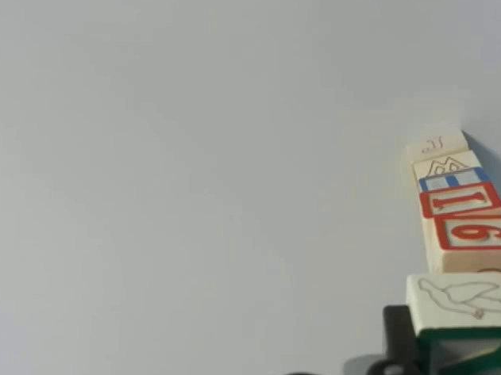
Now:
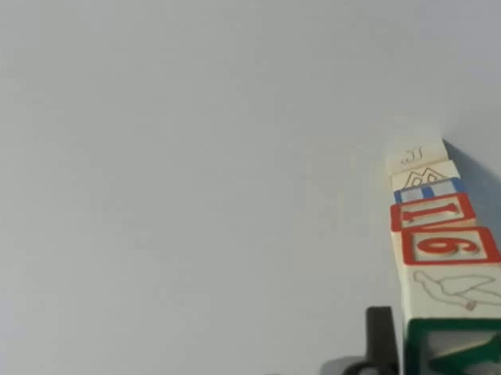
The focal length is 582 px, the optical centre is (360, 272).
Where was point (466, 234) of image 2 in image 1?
[496, 222]
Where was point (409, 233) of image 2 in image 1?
[441, 220]
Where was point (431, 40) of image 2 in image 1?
[455, 35]
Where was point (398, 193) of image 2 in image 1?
[422, 181]
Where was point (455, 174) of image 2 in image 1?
[476, 163]
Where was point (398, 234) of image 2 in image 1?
[430, 220]
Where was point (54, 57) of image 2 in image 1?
[89, 41]
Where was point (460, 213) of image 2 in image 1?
[487, 202]
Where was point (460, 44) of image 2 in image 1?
[483, 40]
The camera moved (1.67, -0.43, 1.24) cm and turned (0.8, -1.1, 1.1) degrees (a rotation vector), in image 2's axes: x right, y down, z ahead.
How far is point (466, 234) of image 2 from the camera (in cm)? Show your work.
In image 1: (496, 222)
Lens distortion: small
Corrected for the turn = (496, 222) rotated by (-0.8, 1.1, -1.1) degrees = (507, 227)
Disparity in x = 507 - 466 = 41 px
Pixels from centre = 507 - 360 = 147 px
Depth = (focal length * move right - pixels from centre * move ahead) / disparity = (582 * 1.67 - 147 * 1.24) / 41 = (971.94 - 182.28) / 41 = 789.66 / 41 = 19.3 cm
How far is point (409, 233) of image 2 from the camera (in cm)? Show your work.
In image 1: (441, 220)
Lens distortion: small
Corrected for the turn = (441, 220) rotated by (-0.8, 1.1, -1.1) degrees = (451, 226)
Disparity in x = 451 - 409 = 42 px
Pixels from centre = 451 - 360 = 91 px
Depth = (focal length * move right - pixels from centre * move ahead) / disparity = (582 * 1.67 - 91 * 1.24) / 42 = (971.94 - 112.84) / 42 = 859.1 / 42 = 20.5 cm
